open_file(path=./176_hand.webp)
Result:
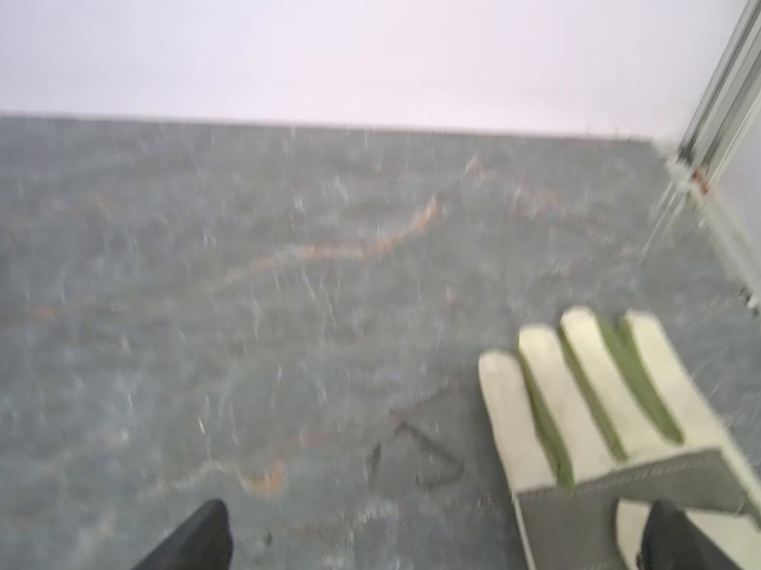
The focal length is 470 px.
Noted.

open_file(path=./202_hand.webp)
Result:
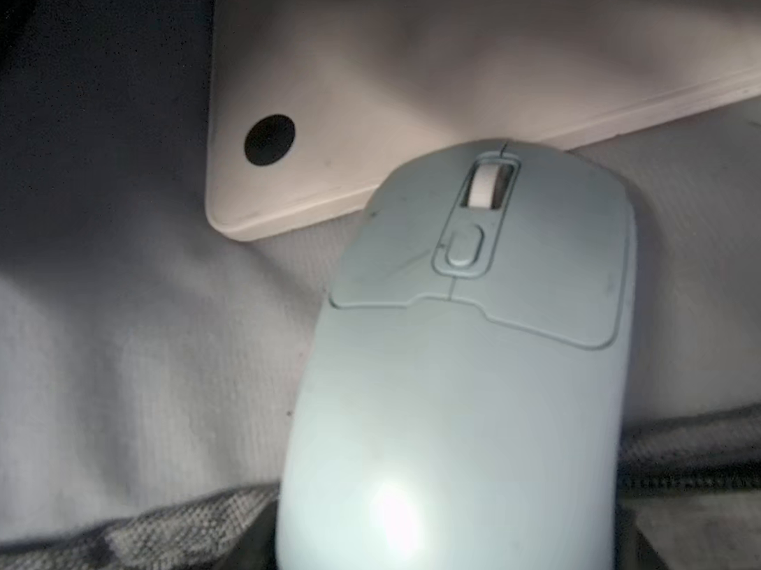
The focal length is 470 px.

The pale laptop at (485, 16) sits 12.2 cm from the gripper's fingertips.
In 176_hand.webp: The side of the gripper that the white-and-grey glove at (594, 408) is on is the right.
